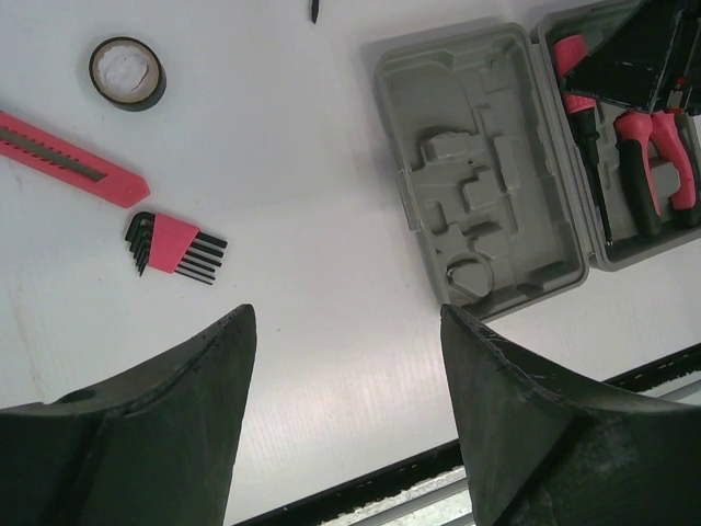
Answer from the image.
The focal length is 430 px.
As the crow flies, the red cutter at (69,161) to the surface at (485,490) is 0.284 metres.
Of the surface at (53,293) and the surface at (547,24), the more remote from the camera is the surface at (547,24).
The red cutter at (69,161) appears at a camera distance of 0.258 metres.
